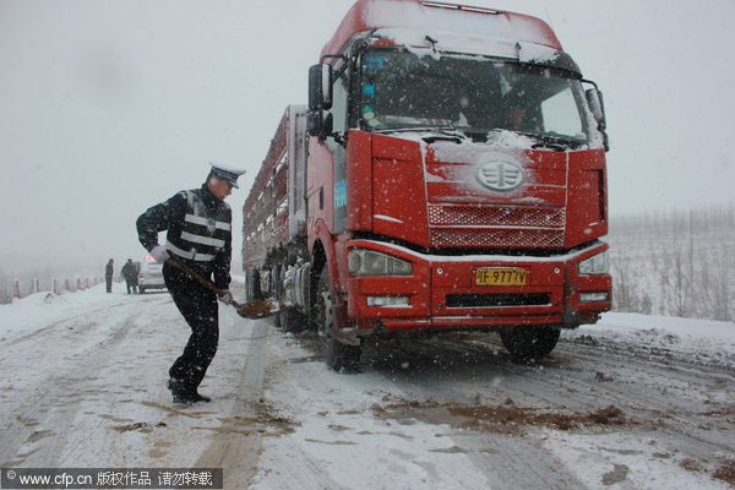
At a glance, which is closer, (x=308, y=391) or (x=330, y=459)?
(x=330, y=459)

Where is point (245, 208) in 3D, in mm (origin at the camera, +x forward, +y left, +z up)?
(14602, 3323, 985)

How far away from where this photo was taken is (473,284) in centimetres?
405

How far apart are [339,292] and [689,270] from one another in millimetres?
11797

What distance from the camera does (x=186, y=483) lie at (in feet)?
7.80

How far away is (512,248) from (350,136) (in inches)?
60.8

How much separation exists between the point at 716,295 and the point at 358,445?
11.3m

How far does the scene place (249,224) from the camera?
13.5m

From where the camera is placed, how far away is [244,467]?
2.52 m

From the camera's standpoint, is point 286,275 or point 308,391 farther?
point 286,275

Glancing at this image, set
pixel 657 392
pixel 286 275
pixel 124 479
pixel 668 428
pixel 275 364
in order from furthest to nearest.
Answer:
pixel 286 275 > pixel 275 364 > pixel 657 392 > pixel 668 428 > pixel 124 479

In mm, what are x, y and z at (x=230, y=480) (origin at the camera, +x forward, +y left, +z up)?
(2375, 606, -1046)

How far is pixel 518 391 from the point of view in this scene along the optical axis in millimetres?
4066

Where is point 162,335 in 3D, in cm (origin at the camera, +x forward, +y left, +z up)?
(762, 292, -128)

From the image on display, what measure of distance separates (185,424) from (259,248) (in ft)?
26.6

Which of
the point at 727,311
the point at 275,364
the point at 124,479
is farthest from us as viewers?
the point at 727,311

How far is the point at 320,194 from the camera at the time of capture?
208 inches

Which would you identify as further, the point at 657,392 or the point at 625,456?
the point at 657,392

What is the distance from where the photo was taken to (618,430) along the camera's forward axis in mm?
3043

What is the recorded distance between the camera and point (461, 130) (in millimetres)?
4340

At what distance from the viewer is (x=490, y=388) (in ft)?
13.7

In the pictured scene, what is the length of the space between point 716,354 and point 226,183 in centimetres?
495

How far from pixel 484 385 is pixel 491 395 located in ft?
1.17
